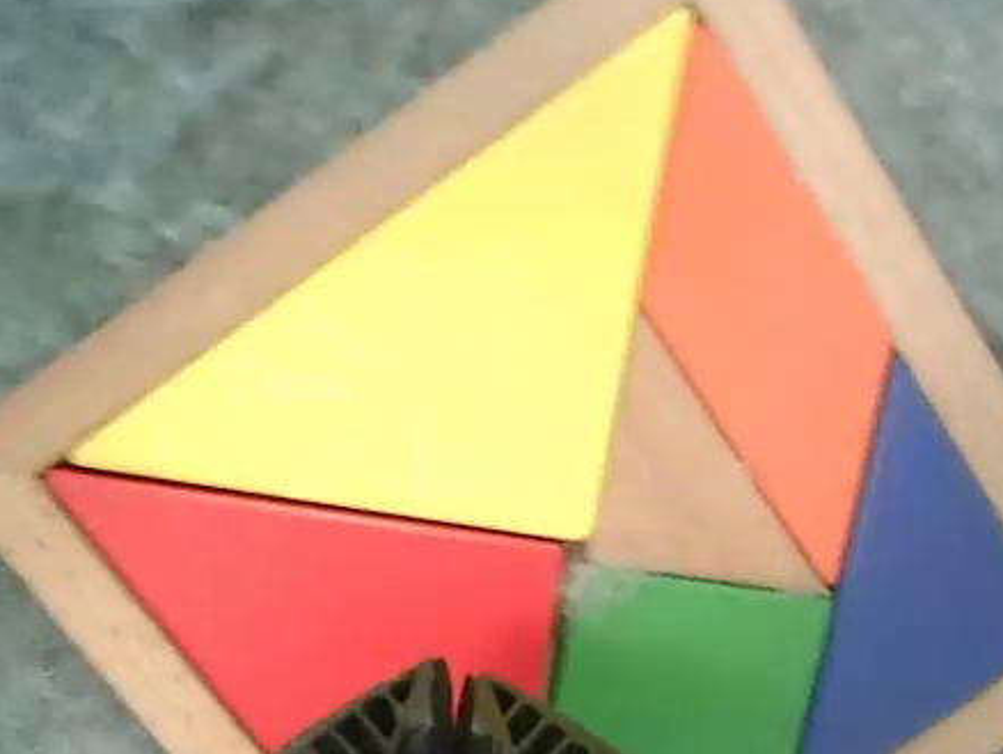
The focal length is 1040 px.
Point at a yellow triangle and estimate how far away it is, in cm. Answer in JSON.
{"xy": [436, 374], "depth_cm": 14.7}
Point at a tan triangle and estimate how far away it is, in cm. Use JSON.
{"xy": [681, 512], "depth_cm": 15.2}
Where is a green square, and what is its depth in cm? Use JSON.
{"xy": [690, 672], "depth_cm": 15.4}
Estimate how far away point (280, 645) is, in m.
0.150
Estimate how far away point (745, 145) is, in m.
0.145
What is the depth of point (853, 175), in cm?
14.6
